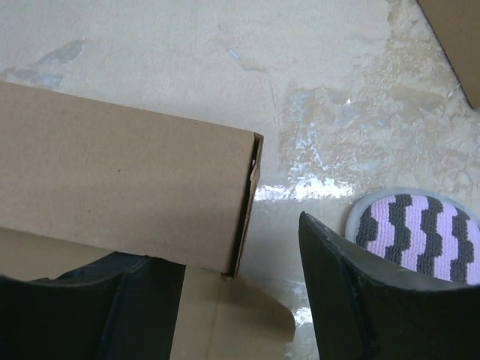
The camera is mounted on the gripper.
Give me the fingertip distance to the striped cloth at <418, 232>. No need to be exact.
0.11 m.
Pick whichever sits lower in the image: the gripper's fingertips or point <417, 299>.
Point <417, 299>.
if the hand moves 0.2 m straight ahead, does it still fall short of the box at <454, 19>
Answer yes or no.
No.
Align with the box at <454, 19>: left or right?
Right.
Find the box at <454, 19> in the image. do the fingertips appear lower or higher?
Lower.
